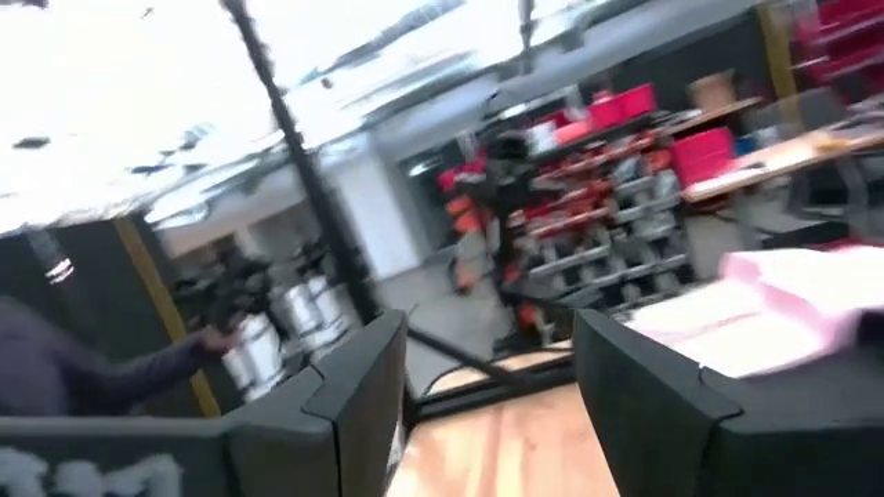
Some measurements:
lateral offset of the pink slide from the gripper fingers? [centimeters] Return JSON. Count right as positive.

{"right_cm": 29.1}

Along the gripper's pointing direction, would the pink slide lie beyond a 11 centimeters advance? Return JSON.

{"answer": true}

